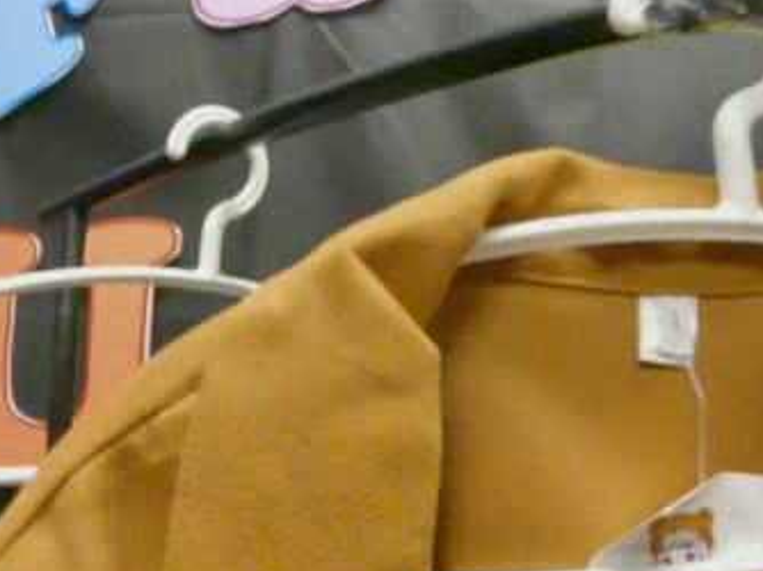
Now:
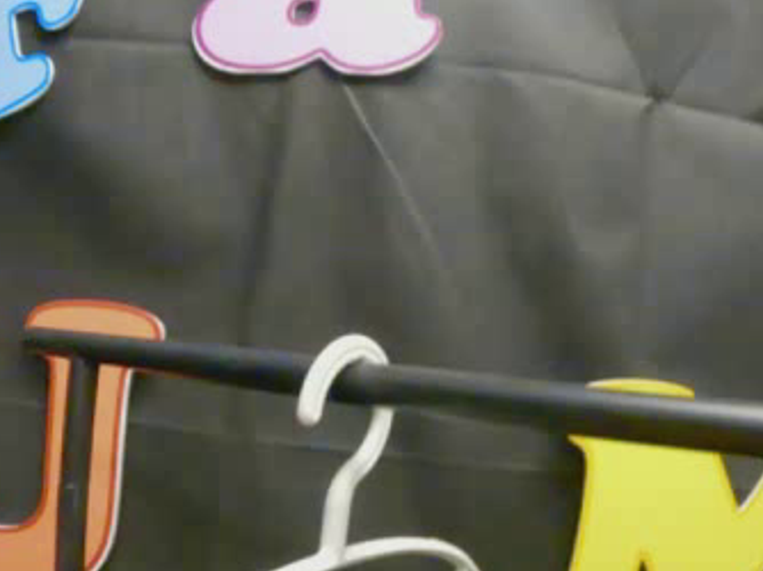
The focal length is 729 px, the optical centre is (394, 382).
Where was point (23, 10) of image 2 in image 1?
[54, 3]
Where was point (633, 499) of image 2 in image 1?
hidden
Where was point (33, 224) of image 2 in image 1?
[76, 171]
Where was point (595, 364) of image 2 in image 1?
hidden
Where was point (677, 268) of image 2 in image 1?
[638, 136]
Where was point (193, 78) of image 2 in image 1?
[195, 36]
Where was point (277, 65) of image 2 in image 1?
[261, 14]
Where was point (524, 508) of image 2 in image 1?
hidden
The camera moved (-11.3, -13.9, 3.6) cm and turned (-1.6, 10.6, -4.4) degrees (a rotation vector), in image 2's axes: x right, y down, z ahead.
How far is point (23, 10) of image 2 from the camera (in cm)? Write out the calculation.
Match in image 1: (54, 3)
Lens distortion: too large to triangulate
Depth by eye ≈ 51.5 cm
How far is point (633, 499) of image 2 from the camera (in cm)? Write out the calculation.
Match in image 1: hidden, so can't triangulate
Depth by eye ≈ 55.2 cm
